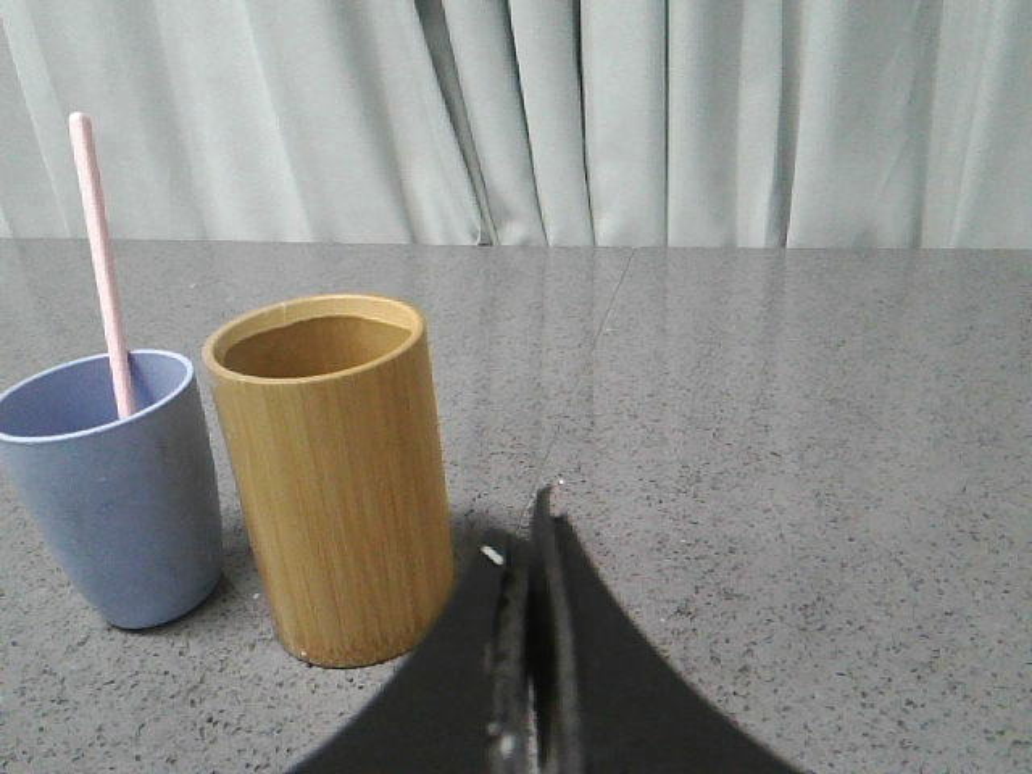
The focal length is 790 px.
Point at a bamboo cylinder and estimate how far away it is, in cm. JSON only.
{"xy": [332, 474], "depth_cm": 28.1}
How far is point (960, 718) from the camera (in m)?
0.280
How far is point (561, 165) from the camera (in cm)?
76.1
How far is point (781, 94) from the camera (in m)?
0.696
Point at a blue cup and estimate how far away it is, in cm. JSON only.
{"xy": [112, 486], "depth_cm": 30.6}
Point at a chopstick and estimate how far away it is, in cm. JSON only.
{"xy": [102, 257], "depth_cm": 35.0}
